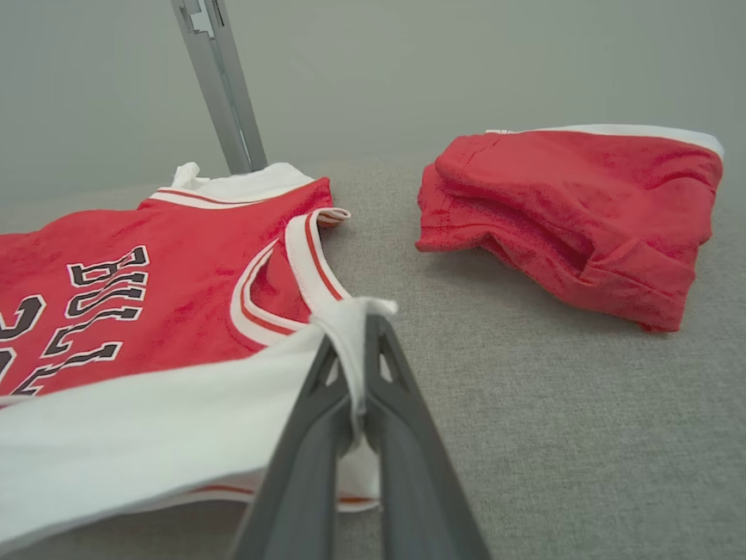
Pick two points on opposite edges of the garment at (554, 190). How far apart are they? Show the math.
Physical size ≈ 14.0 cm
Opposite edges: (442, 153), (705, 241)
Size in pixels = √((705 − 442)² + (241 − 153)²) = 277 px
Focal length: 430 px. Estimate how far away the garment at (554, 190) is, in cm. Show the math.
Distance = focal length × physical size ÷ size in pixels = 430 × 14.0 ÷ 277 = 21.7 cm
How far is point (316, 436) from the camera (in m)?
0.07
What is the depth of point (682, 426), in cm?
17.7
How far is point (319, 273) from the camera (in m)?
0.26
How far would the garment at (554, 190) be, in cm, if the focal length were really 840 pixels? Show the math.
Distance = focal length × physical size ÷ size in pixels = 840 × 14.0 ÷ 277 = 42.5 cm
